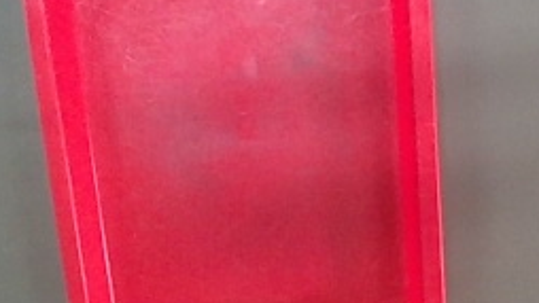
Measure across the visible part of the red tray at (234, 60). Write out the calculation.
Actual span ≈ 26.3 cm
Edge pixels: (48, 153), (435, 124)
Span in pixels = √((435 - 48)² + (153 - 124)²) = 388 px
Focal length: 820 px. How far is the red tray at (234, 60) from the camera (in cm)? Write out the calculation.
Depth = focal length × actual span / span in pixels = 820 × 26.3 / 388 = 55.6 cm
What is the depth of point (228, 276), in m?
0.606
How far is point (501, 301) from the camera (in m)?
0.616
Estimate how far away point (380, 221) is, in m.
0.600
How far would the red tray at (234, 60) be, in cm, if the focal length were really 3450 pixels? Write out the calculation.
Depth = focal length × actual span / span in pixels = 3450 × 26.3 / 388 = 233.9 cm
